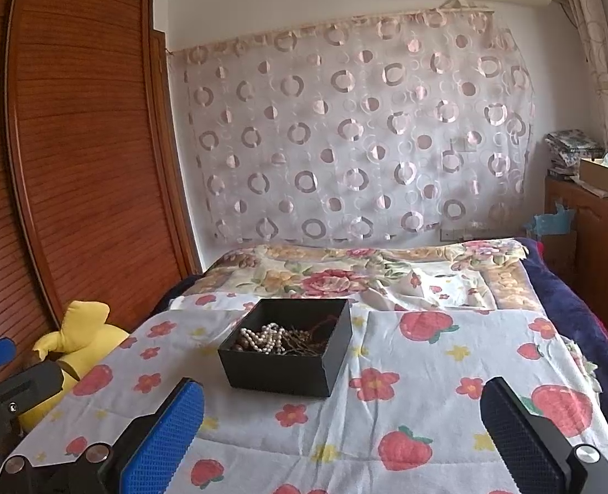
**Does the camera see the pearls at x=262, y=338 from a shorter distance than the point at x=597, y=240?**
yes

**nearer the camera? the point at x=410, y=1 or the point at x=520, y=388**
the point at x=520, y=388

**Please identify which of the point at x=592, y=90 and the point at x=380, y=435 is nearest the camera.**
the point at x=380, y=435

**Depth to the point at x=209, y=349, please. (Unit: centimeters)**
47.5 cm

**I'm checking: the point at x=253, y=229 further than 100 cm from the camera?**
yes

**How far apart are the point at x=597, y=240 and the pearls at x=262, y=338 in real space, point to point, in centimeters?**
174.2 cm

**Using depth, how far is the point at x=592, y=90 from the point at x=209, y=349, in centimeters?**
249.7 cm

